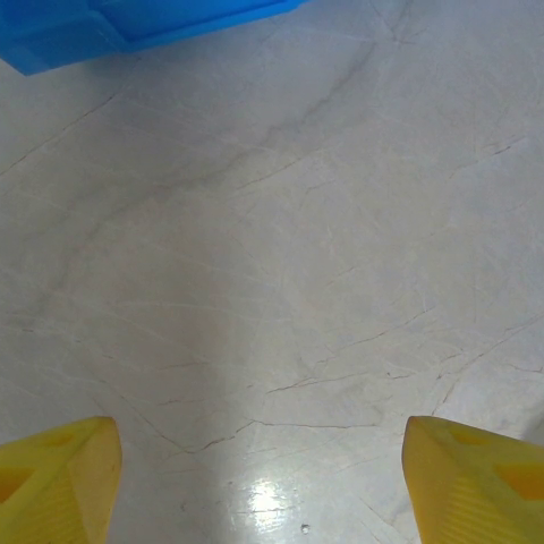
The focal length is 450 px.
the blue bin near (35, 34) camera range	14.7 cm
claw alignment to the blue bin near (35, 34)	left: 7.5 cm, then up: 8.0 cm
